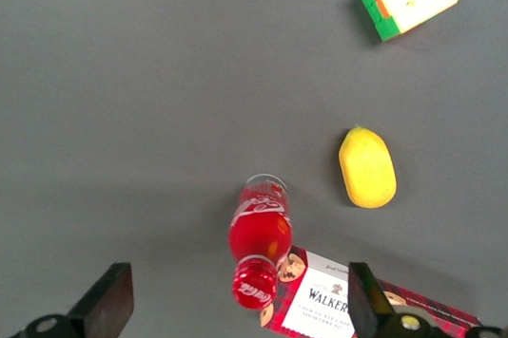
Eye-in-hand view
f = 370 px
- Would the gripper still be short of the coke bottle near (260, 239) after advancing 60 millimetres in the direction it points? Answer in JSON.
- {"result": true}
